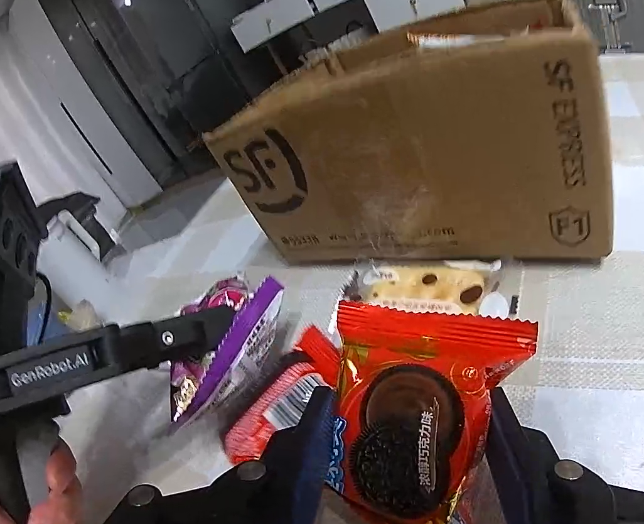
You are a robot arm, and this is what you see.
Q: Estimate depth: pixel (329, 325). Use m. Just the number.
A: 0.204
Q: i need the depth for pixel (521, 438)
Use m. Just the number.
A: 0.074
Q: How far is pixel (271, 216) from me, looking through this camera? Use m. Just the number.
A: 0.217
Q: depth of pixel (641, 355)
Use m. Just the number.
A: 0.102
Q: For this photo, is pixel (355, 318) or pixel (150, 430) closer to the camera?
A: pixel (355, 318)
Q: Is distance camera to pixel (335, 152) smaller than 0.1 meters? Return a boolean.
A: False
